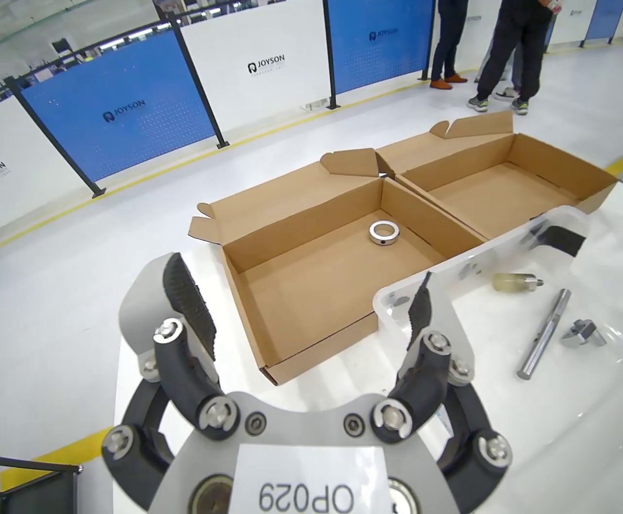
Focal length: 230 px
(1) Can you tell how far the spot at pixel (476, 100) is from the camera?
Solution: around 206.7 cm
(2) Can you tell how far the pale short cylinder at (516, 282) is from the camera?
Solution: around 29.8 cm
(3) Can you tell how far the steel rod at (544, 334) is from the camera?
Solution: around 26.3 cm
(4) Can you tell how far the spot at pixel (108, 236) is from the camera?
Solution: around 166.6 cm
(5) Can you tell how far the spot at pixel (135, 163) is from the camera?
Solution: around 215.2 cm
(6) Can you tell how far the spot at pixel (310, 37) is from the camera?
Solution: around 208.4 cm
